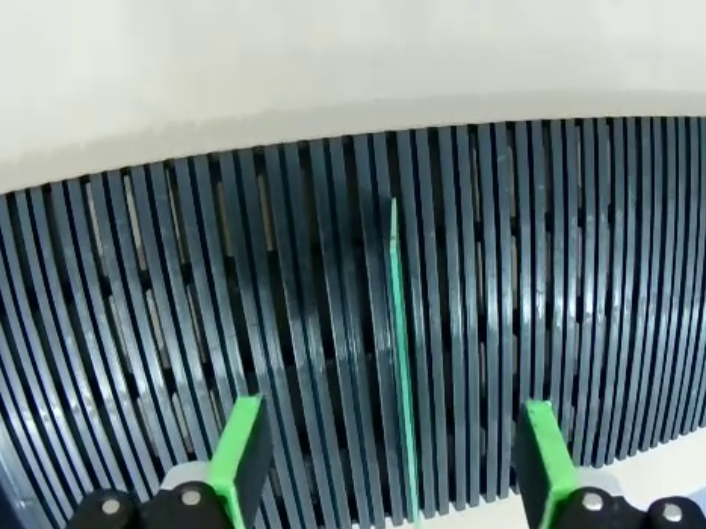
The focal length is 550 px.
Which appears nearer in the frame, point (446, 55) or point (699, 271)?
point (446, 55)

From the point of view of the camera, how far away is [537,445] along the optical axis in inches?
4.54

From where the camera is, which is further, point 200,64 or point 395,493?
point 395,493

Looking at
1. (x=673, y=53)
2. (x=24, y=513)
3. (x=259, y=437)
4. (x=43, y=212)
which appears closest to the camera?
(x=259, y=437)

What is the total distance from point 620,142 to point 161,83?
0.625ft

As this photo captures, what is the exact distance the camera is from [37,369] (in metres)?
0.192

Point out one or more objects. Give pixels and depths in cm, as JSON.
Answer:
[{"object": "BCB", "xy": [396, 284], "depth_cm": 20.2}]

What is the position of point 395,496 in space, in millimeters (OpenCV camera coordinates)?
(19, 108, 235)

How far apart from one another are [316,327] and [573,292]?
113mm

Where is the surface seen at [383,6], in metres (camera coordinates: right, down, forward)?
(0.011, -0.103, 0.199)

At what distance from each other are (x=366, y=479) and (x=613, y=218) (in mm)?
160

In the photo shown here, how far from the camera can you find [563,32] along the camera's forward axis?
214 millimetres

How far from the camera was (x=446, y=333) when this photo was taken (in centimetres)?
21.9

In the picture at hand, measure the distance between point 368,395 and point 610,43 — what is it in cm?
19.4

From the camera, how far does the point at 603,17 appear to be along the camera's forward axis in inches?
8.44

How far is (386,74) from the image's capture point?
207 mm

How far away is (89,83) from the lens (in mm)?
186

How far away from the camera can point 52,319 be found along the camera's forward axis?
0.611 ft
